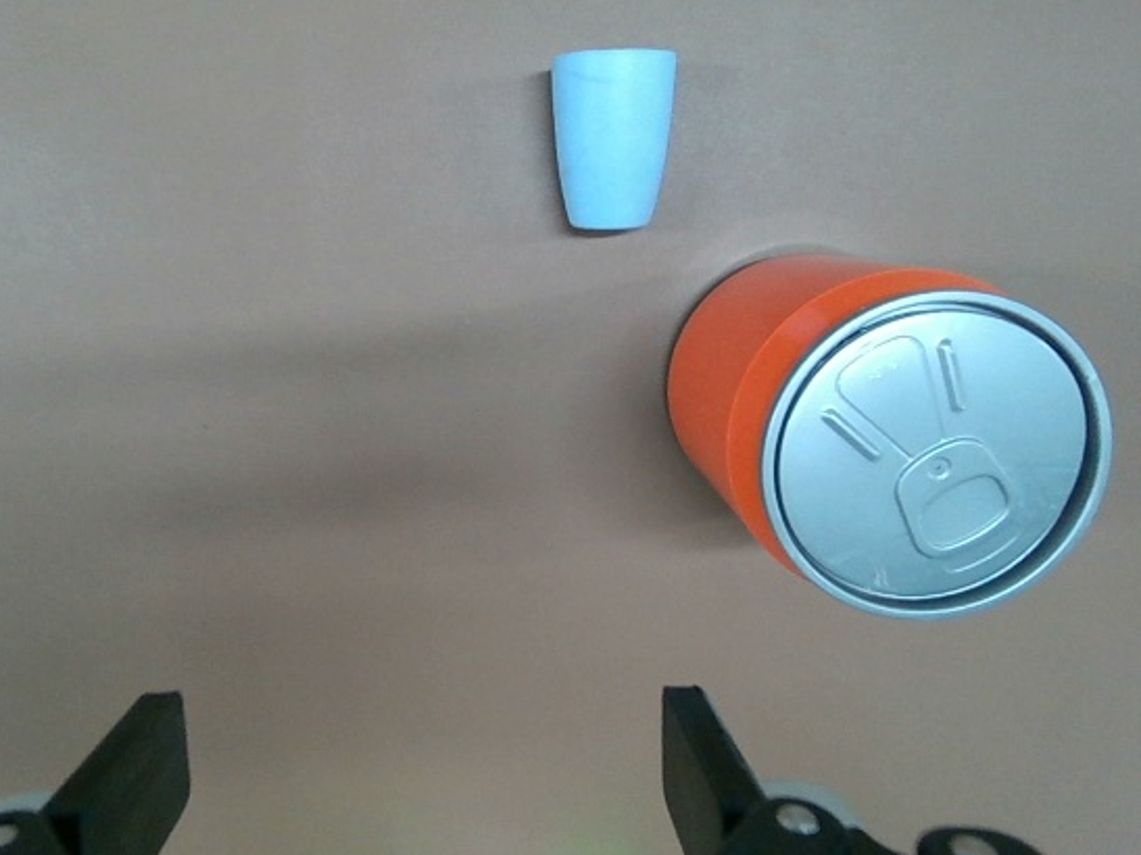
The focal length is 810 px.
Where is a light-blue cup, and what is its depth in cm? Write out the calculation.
Pixel: (610, 90)
Endpoints: (613, 51), (613, 228)
Span in the image = 228 − 51 = 177 px
Real span ≈ 10.5 cm
Depth = focal length × real span ÷ span in the image = 810 × 10.5 ÷ 177 = 48.1 cm
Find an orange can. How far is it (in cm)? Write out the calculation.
Pixel: (897, 424)
Endpoints: (801, 573), (969, 278)
Span in the image = √((969 − 801)² + (573 − 278)²) = 339 px
Real span ≈ 16.0 cm
Depth = focal length × real span ÷ span in the image = 810 × 16.0 ÷ 339 = 38.2 cm
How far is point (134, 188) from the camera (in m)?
0.58
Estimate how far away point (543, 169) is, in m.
0.56
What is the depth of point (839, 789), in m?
0.65
